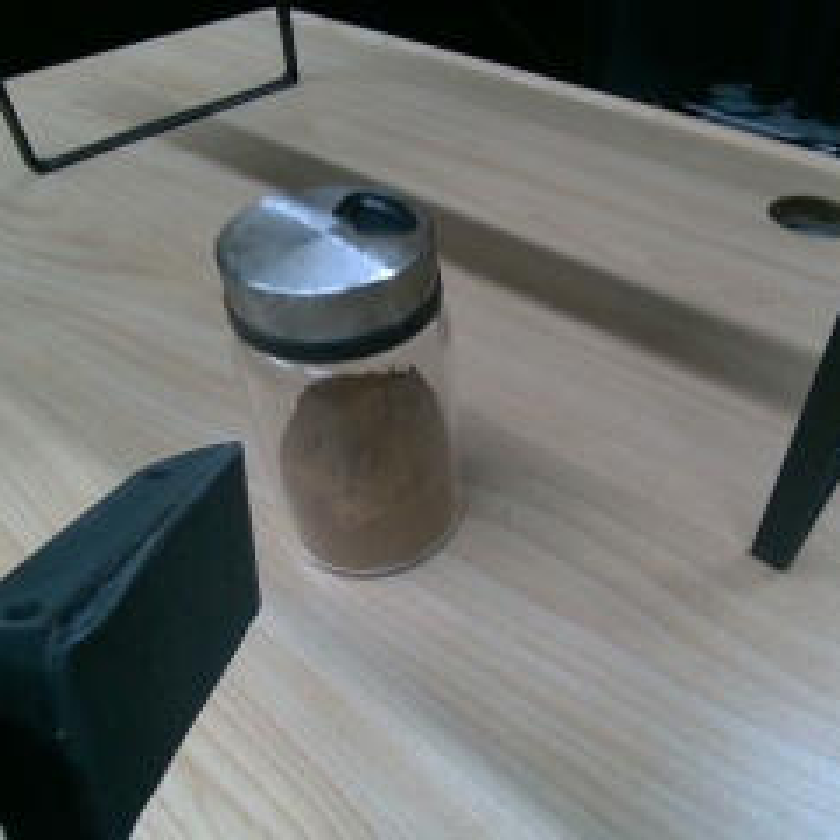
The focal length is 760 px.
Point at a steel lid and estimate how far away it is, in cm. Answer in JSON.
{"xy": [327, 285], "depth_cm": 16.6}
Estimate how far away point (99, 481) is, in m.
0.261
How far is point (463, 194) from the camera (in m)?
0.422
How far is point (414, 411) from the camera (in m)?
0.196
